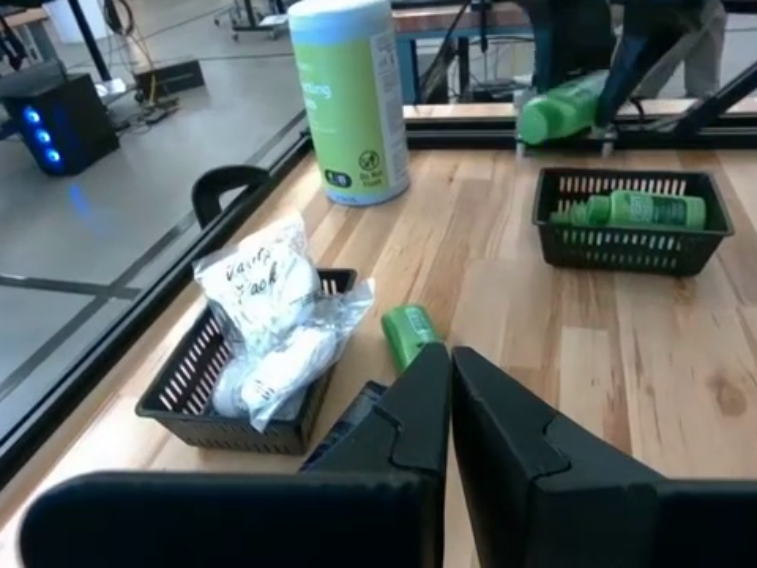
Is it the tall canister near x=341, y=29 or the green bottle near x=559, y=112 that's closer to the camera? the green bottle
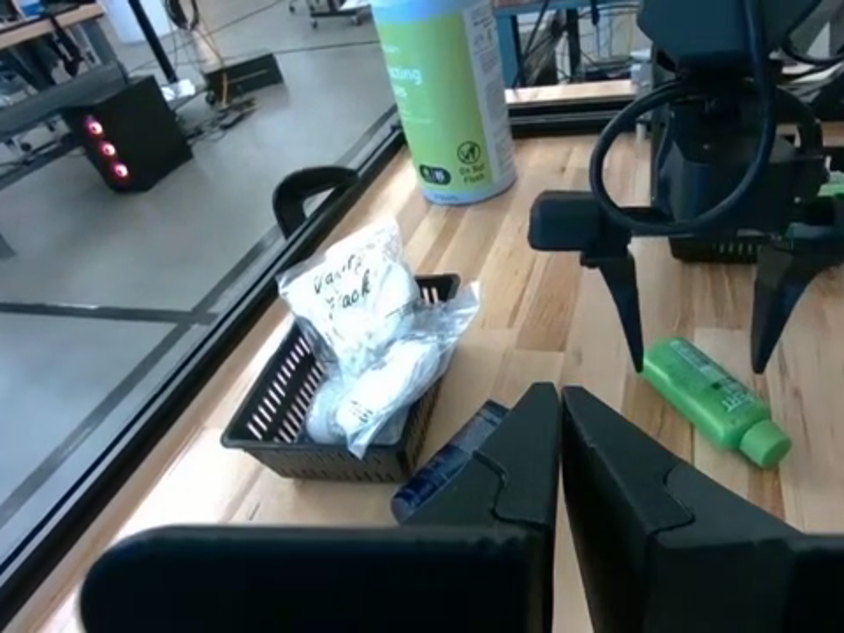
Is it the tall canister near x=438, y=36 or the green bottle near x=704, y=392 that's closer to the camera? the green bottle
